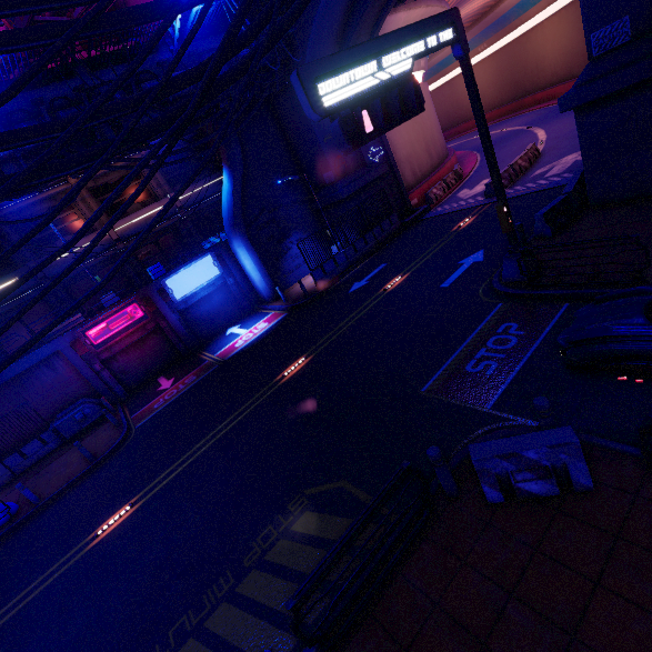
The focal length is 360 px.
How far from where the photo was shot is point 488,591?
473 cm

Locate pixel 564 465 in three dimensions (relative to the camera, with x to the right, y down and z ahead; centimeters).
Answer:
(350, 206, 526)

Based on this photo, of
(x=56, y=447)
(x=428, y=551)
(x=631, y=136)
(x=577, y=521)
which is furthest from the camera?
(x=56, y=447)

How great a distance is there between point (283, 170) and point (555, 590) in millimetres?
24051

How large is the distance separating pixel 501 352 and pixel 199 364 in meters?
15.7

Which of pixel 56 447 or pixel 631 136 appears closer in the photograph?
pixel 631 136

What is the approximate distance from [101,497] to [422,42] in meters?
16.3

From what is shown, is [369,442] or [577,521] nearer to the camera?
[577,521]

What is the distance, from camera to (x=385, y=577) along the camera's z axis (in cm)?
542

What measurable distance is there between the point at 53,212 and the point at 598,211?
15.8m

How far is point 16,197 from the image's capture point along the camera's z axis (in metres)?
13.7

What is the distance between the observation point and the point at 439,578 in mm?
5124

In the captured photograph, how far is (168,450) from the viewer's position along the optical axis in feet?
41.6

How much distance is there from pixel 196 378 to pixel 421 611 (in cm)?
1541

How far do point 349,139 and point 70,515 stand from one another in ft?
48.0

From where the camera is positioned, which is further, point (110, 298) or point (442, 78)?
point (442, 78)

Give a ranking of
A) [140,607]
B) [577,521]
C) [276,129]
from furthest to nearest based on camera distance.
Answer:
[276,129] → [140,607] → [577,521]

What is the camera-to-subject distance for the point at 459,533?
554cm

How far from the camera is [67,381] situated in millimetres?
18867

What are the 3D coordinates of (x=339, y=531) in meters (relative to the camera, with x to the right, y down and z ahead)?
(0.25, 3.96, 6.73)

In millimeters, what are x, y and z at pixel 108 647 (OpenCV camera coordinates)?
(-4362, 6426, 6792)

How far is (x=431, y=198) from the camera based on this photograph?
2544cm

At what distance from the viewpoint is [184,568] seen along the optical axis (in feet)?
25.1
